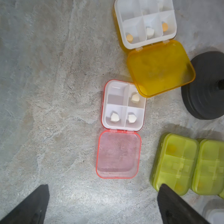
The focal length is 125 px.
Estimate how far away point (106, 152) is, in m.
0.20
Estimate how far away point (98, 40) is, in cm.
18.4
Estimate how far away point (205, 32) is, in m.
0.23
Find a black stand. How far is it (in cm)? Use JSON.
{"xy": [210, 85], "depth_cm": 21.4}
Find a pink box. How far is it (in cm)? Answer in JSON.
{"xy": [124, 104], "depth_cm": 19.1}
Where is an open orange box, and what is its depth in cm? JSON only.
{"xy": [145, 21], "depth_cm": 17.8}
